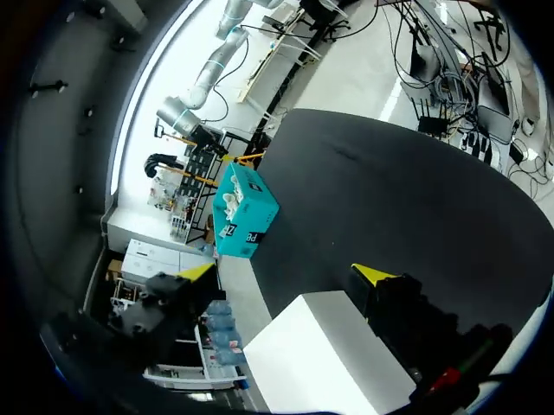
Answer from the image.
How far is point [346, 95] from where the picture was taken?
a. 1.7 feet
b. 3.0 feet
c. 5.5 feet
c
How far is point [253, 71] from where the picture was taken?
a. 15.5 feet
b. 8.8 feet
b
How far is point [430, 194] from where the picture was taken?
a. 0.6 feet
b. 0.5 feet
c. 0.9 feet
d. 0.3 feet
c
